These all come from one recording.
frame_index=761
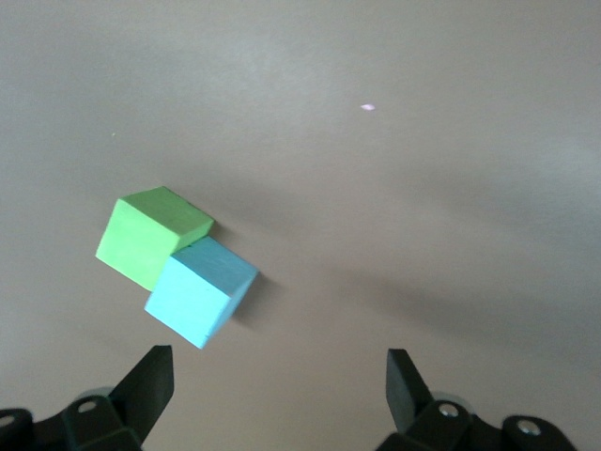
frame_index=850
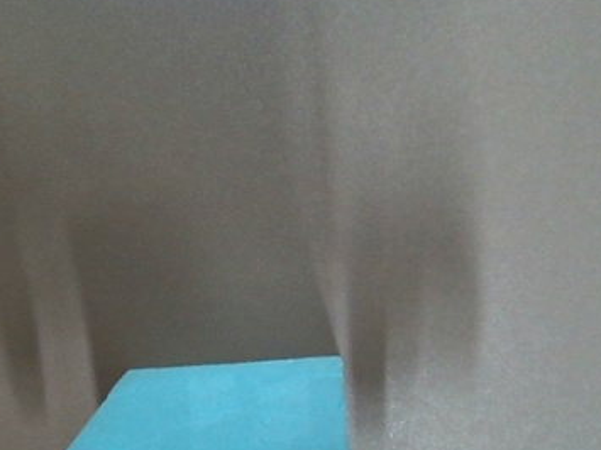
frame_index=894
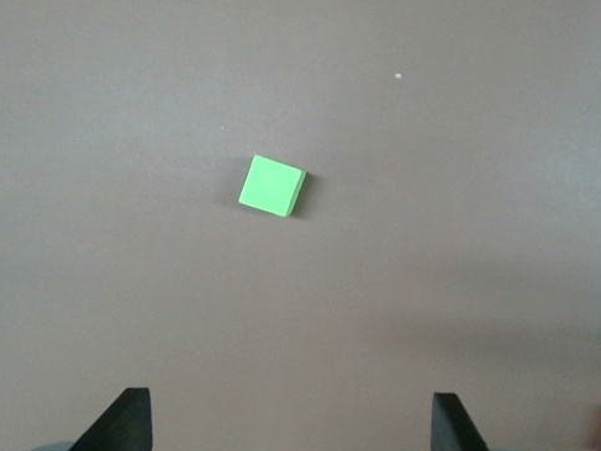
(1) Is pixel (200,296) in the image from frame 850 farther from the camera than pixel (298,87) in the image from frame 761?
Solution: Nope.
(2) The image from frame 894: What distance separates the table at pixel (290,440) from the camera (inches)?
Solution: 25.8
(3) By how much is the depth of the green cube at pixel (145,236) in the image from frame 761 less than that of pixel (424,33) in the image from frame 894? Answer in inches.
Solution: 12.0
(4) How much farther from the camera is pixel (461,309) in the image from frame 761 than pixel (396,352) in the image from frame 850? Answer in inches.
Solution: 5.2
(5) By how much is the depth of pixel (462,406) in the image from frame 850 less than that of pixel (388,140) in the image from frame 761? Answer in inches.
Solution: 4.4
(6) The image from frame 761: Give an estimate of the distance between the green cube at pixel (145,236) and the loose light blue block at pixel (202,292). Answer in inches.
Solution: 2.5
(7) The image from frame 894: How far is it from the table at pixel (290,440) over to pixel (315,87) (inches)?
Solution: 18.8
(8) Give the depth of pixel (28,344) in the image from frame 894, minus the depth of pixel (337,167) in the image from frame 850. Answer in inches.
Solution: 20.4
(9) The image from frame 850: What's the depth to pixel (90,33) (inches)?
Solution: 6.4
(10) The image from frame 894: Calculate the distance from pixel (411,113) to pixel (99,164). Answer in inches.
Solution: 16.4
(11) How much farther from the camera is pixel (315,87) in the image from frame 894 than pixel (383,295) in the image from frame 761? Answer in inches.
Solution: 11.6
